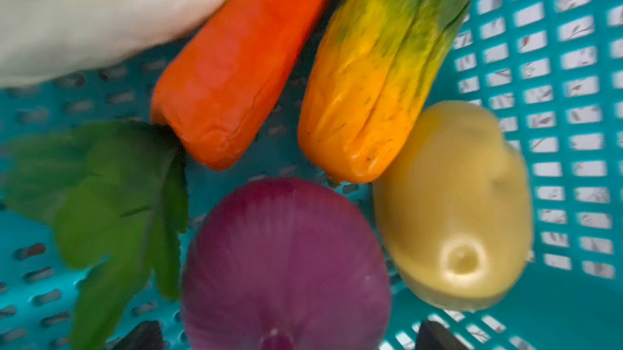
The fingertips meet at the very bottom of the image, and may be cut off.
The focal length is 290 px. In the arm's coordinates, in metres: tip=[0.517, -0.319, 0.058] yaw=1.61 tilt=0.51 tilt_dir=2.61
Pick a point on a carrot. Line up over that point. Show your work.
Carrot: at (222, 82)
Going straight down, the gripper lands at: (286, 338)
Offset right in the image ≈ -0.018 m
Offset up in the image ≈ 0.078 m
Image right, in the arm's axes = (cos(yaw), sin(yaw)) = (cos(1.61), sin(1.61)) = (-0.039, 0.999)
Image up, in the arm's axes = (-sin(yaw), cos(yaw)) = (-0.999, -0.039)
Move = offset right * image right + offset up * image up = -0.018 * (-0.039, 0.999) + 0.078 * (-0.999, -0.039) = (-0.077, -0.021) m
New position = tip + move = (0.517, -0.319) + (-0.077, -0.021) = (0.440, -0.340) m
Length of the move = sqrt((-0.077)^2 + (-0.021)^2) = 0.080 m
Already lined up (within 0.02 m)? 0.080 >= 0.02, so no
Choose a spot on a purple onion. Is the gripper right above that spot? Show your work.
Purple onion: at (286, 302)
Going straight down, the gripper lands at: (286, 338)
Offset right in the image ≈ -0.002 m
Offset up in the image ≈ 0.015 m
Image right, in the arm's axes = (cos(yaw), sin(yaw)) = (cos(1.61), sin(1.61)) = (-0.039, 0.999)
Image up, in the arm's axes = (-sin(yaw), cos(yaw)) = (-0.999, -0.039)
Move = offset right * image right + offset up * image up = -0.002 * (-0.039, 0.999) + 0.015 * (-0.999, -0.039) = (-0.015, -0.003) m
New position = tip + move = (0.517, -0.319) + (-0.015, -0.003) = (0.502, -0.322) m
Length of the move = sqrt((-0.015)^2 + (-0.003)^2) = 0.015 m
Lined up (within 0.02 m)? 0.015 < 0.02, so yes
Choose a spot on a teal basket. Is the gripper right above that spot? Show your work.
Teal basket: at (591, 50)
Going straight down, the gripper lands at: (286, 338)
Offset right in the image ≈ 0.115 m
Offset up in the image ≈ 0.093 m
Image right, in the arm's axes = (cos(yaw), sin(yaw)) = (cos(1.61), sin(1.61)) = (-0.039, 0.999)
Image up, in the arm's axes = (-sin(yaw), cos(yaw)) = (-0.999, -0.039)
Move = offset right * image right + offset up * image up = 0.115 * (-0.039, 0.999) + 0.093 * (-0.999, -0.039) = (-0.097, 0.111) m
New position = tip + move = (0.517, -0.319) + (-0.097, 0.111) = (0.420, -0.208) m
Length of the move = sqrt((-0.097)^2 + 0.111^2) = 0.147 m
Lined up (within 0.02 m)? 0.147 >= 0.02, so no
